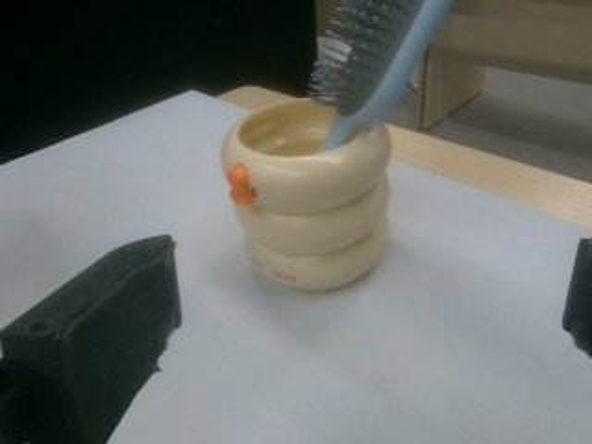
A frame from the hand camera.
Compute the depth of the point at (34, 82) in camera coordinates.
It's 110.5 centimetres away.

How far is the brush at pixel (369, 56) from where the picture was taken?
20.1 centimetres, roughly.

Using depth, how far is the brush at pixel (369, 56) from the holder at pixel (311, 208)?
Best guess: 8.4 centimetres.

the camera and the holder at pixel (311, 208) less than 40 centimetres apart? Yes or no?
Yes.

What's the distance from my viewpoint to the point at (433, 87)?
Looks like 171.9 centimetres.

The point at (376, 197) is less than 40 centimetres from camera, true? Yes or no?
Yes.

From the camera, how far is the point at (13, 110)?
I'd estimate 109.6 centimetres.

